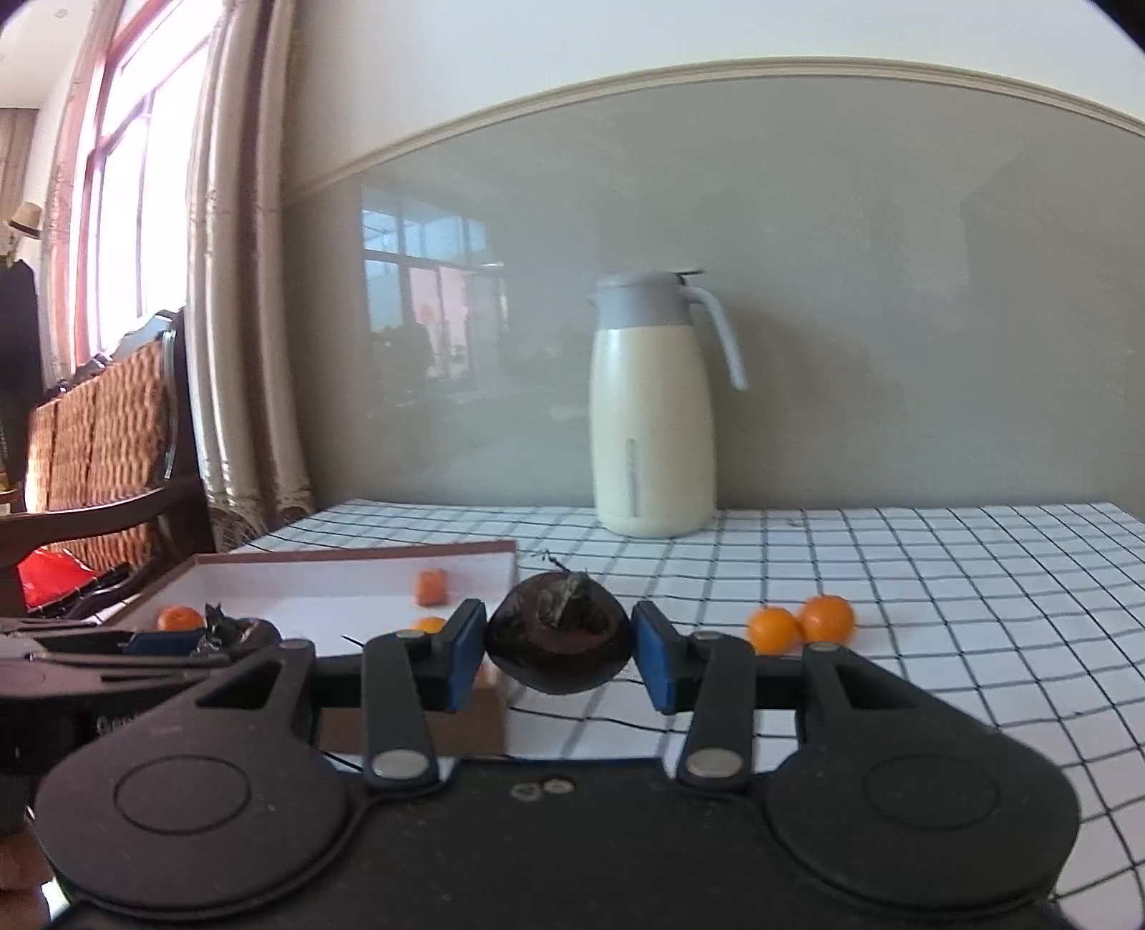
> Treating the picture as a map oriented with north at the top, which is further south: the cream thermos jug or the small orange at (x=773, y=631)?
The small orange
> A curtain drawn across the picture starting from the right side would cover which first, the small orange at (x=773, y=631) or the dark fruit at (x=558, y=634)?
The small orange
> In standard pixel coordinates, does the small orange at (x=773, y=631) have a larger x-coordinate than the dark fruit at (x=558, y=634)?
Yes
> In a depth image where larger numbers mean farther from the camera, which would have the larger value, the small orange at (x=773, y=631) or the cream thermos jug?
The cream thermos jug
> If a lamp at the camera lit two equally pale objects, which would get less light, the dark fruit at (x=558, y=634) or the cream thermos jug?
The cream thermos jug
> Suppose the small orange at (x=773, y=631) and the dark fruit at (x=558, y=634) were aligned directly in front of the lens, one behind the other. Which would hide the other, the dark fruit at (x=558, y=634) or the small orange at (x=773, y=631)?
The dark fruit
